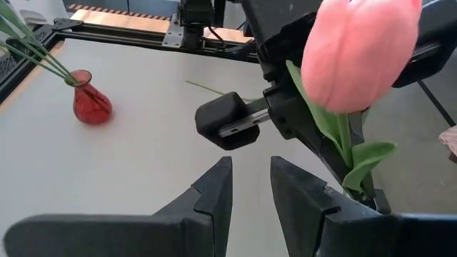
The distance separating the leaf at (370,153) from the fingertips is 8 centimetres.
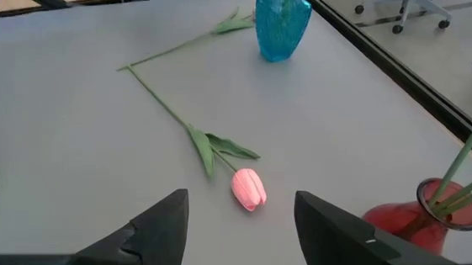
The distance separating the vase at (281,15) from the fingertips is 37 centimetres.
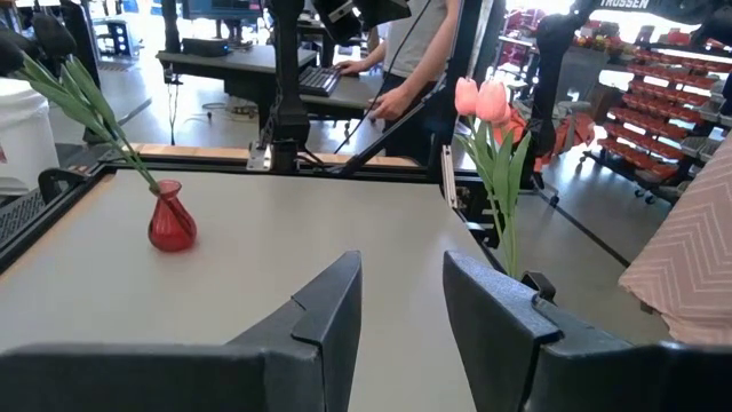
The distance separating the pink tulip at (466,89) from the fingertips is 39 centimetres.
